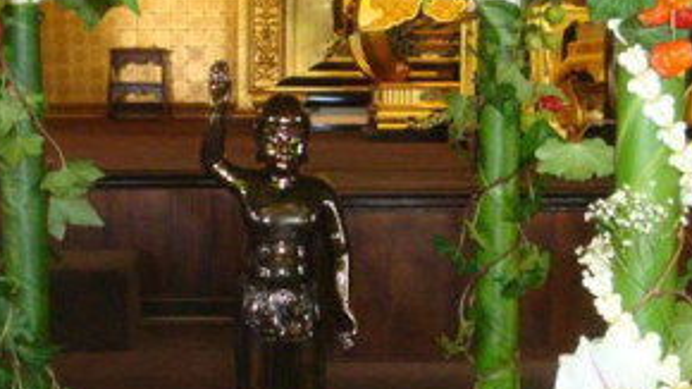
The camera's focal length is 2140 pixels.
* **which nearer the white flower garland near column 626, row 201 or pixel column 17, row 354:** the white flower garland near column 626, row 201
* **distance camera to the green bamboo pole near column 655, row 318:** 120 cm
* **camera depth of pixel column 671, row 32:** 117 cm
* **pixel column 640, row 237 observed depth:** 119 cm
